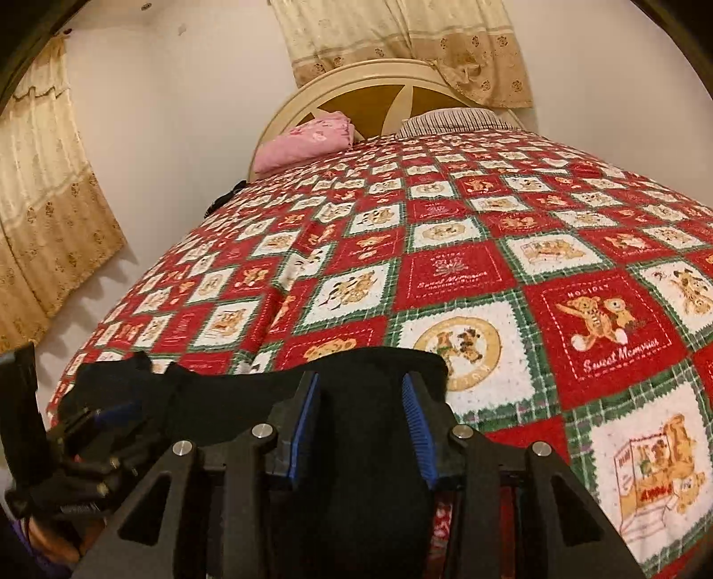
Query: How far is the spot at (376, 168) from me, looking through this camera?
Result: 28.2 inches.
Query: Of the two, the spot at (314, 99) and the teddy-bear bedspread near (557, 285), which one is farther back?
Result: The spot at (314, 99).
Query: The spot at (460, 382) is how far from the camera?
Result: 4.9 inches.
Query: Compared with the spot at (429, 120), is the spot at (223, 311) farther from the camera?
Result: No.
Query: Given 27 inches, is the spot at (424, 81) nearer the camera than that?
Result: No.
